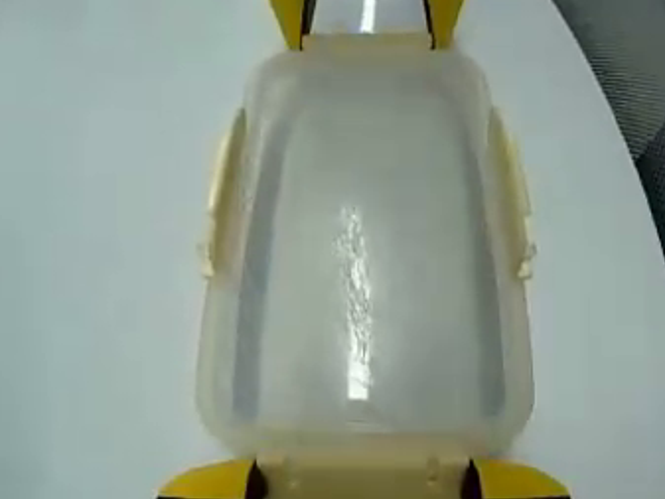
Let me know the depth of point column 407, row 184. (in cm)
That's 16.8 centimetres.

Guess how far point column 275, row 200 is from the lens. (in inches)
Estimated at 6.6 inches.

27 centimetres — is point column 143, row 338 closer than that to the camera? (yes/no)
Yes.

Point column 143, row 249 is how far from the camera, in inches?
Looks like 7.7 inches.

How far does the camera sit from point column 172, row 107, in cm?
Its depth is about 24.0 centimetres.

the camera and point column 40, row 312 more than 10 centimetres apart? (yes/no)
Yes.

